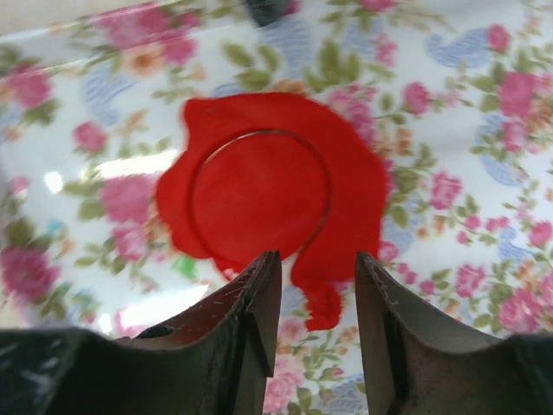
- If the gripper moves 50 mm in the direction it points, is it still short of the floral tray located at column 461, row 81, or not?
- yes
- The gripper needs to line up with the floral tray; what side-to-side move does that take, in millimeters?
- right 73 mm
